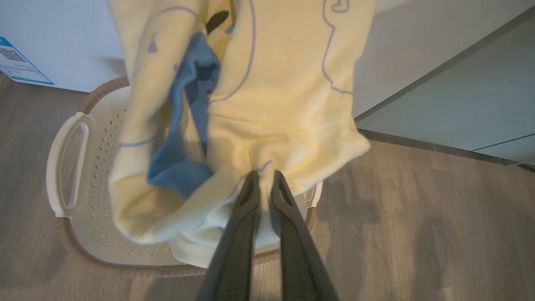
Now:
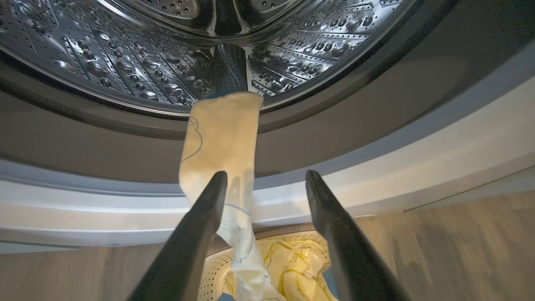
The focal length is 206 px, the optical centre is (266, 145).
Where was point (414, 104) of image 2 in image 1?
out of view
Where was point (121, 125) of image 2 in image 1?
out of view
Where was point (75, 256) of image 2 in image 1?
out of view
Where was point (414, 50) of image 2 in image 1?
out of view
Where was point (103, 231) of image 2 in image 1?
out of view
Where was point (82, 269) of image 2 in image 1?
out of view
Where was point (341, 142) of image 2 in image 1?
out of view
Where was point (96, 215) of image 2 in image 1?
out of view
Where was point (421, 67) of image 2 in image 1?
out of view
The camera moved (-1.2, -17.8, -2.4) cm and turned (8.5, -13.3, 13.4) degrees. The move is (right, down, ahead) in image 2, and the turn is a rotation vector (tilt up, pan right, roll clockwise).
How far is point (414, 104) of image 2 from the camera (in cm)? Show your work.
Same point in image 1: out of view, so can't triangulate
Depth by eye ≈ 12.6 cm
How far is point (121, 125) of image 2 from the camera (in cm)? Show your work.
Same point in image 1: out of view, so can't triangulate
Depth by eye ≈ 18.9 cm
